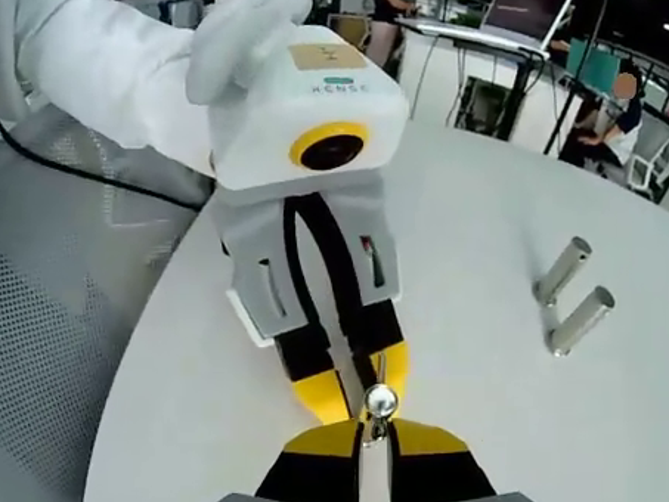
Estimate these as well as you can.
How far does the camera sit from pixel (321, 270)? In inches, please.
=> 9.2in
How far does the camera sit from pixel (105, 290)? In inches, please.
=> 8.3in
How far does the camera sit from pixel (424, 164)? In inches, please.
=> 14.2in
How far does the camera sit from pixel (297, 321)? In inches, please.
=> 5.2in
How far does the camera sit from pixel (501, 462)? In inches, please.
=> 5.3in
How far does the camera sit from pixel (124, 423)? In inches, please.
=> 5.6in
